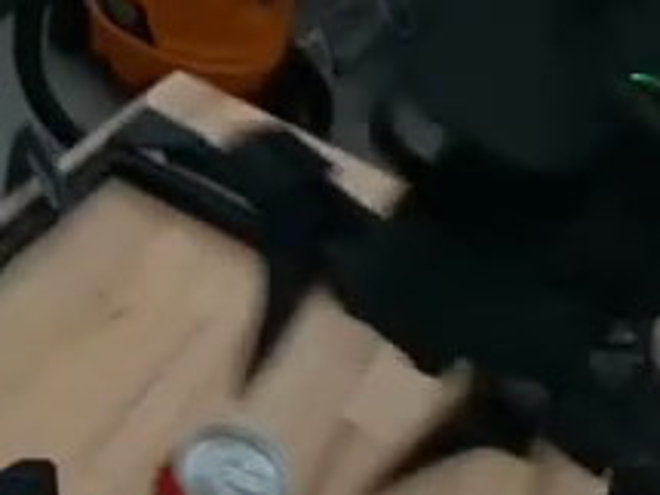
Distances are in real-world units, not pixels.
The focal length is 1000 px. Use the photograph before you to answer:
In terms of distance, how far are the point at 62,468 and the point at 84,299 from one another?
145mm

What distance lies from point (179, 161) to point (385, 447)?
0.966 ft

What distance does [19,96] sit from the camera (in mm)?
2277

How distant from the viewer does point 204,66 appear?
7.573 feet

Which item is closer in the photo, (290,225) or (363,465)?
(290,225)

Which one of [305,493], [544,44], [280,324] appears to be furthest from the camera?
[305,493]

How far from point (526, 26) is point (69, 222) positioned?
50.9 centimetres

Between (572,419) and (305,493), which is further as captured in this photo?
(305,493)

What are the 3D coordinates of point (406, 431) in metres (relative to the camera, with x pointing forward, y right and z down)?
(0.671, 0.051, 0.125)

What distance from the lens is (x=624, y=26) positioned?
10.48 inches

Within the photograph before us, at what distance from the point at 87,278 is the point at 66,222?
5.7cm

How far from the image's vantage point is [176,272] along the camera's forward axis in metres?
0.718

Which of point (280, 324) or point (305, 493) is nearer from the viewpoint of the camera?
point (280, 324)

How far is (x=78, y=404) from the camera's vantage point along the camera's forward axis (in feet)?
1.943

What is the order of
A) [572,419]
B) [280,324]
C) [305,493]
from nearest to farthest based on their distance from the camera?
[572,419] < [280,324] < [305,493]

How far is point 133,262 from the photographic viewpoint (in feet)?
2.324

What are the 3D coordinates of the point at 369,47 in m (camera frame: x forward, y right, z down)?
(3.001, 0.110, -0.579)

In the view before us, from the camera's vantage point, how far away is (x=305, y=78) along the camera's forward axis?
257.3 cm

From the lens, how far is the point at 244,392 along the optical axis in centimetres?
64.7

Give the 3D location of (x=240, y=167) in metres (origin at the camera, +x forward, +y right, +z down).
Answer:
(0.366, -0.033, -0.029)

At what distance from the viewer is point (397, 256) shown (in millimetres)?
318

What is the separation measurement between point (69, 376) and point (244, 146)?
29.7cm
